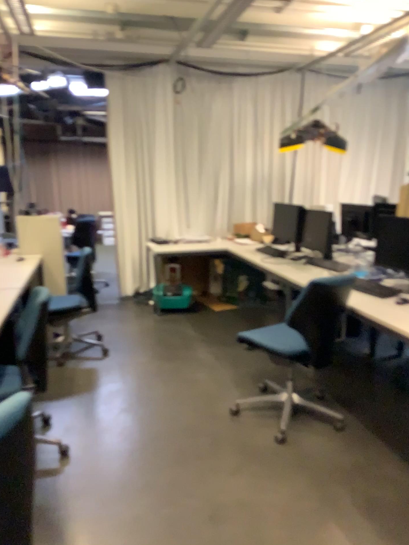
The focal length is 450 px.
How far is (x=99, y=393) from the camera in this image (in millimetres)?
3152

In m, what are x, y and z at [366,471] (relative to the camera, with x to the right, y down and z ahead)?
(0.83, 1.02, 2.33)

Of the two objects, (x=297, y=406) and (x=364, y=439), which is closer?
(x=364, y=439)

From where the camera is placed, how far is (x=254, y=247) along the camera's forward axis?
15.6 ft

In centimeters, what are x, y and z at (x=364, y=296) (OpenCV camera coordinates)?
(96, 15, 272)

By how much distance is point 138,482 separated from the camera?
2.24 m

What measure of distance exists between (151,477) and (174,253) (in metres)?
2.95

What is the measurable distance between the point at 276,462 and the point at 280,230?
9.28 feet

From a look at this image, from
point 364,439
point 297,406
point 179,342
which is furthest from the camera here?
point 179,342

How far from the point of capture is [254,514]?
202 centimetres

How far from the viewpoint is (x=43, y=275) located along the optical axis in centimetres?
466

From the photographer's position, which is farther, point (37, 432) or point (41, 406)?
point (41, 406)

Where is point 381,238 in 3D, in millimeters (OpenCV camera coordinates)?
(1260, -239, 3238)

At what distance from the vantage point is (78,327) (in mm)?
4379

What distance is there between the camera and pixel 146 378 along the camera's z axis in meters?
3.40

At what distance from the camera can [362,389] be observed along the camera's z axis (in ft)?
10.5

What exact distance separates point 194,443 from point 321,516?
0.80 metres

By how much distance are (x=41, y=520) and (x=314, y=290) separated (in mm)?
1669

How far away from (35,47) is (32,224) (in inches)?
69.4

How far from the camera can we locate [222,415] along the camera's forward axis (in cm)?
287

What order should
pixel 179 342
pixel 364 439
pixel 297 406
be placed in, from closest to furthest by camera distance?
1. pixel 364 439
2. pixel 297 406
3. pixel 179 342

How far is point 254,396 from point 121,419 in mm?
915
